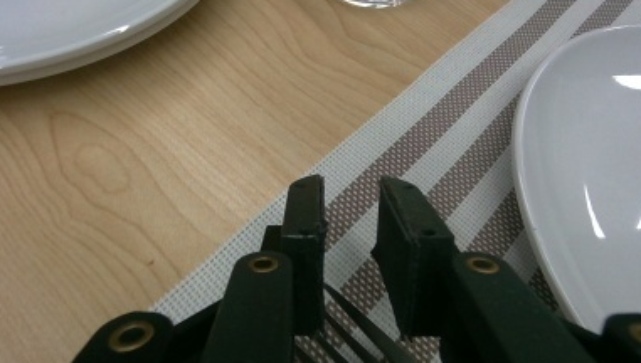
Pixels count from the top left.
1. Out of the spot at pixel (x=116, y=182) and the spot at pixel (x=402, y=110), which one is the farther away?
the spot at pixel (x=402, y=110)
2. I want to know how far the spot at pixel (x=2, y=200) is from the camera. Roughly is fine.
about 12 centimetres
3. is the spot at pixel (x=0, y=352) closer than 7.3 centimetres to the camera
Reply YES or NO.
NO
